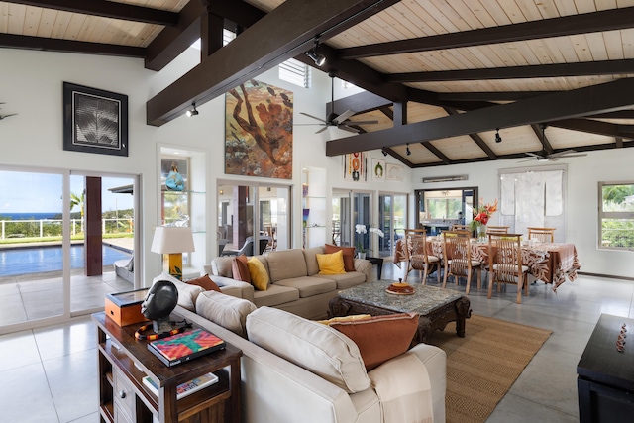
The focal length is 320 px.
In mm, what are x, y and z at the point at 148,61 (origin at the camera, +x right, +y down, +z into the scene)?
(-2318, -2053, 4457)

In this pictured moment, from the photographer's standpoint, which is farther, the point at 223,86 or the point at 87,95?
the point at 87,95

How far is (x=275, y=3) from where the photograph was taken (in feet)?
11.1

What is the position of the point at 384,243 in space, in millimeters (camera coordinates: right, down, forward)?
(1915, 894, 9164)

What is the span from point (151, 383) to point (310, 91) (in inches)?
257

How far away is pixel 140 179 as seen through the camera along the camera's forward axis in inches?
185

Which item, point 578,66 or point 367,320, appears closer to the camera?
point 367,320

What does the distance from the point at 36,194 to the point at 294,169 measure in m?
4.09

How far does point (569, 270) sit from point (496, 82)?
3431 mm

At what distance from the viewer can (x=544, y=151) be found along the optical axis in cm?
641

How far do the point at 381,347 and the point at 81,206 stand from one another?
14.5ft

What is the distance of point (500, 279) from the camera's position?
5.14 meters

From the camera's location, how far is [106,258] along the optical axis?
454cm

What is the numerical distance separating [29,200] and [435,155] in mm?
8508

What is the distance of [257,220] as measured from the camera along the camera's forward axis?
6137 mm

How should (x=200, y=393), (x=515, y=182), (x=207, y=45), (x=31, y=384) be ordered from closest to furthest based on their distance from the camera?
1. (x=200, y=393)
2. (x=31, y=384)
3. (x=207, y=45)
4. (x=515, y=182)

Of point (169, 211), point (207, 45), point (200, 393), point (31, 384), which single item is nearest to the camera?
point (200, 393)

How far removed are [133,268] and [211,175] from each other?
1.84 meters

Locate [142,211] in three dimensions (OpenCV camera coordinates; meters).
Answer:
(-2.53, 0.00, 4.69)

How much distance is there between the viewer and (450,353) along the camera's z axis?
10.5ft

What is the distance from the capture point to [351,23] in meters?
2.26

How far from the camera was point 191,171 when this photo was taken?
550 centimetres
